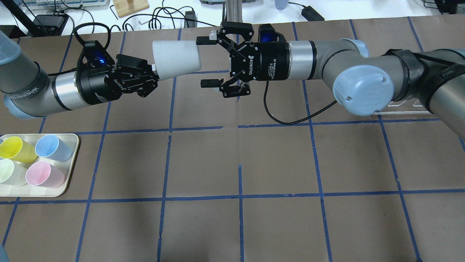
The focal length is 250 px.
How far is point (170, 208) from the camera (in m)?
0.781
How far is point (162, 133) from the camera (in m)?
0.893
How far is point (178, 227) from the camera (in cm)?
75.8
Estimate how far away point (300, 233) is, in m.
0.736
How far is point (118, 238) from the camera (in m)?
0.751
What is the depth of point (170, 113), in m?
0.919
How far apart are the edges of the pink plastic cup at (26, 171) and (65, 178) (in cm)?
10.5
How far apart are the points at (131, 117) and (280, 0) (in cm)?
83.4
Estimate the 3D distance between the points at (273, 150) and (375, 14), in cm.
84.8
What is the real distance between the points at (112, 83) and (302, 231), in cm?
63.2
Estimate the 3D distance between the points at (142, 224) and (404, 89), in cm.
74.3
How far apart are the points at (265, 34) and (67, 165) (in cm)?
77.7
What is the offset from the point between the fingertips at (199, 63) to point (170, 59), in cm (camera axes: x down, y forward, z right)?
0.0, -2.2, -5.1
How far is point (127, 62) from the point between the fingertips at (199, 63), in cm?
13.9
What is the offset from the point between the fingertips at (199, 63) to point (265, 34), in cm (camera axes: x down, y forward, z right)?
-7.0, 3.3, 13.4
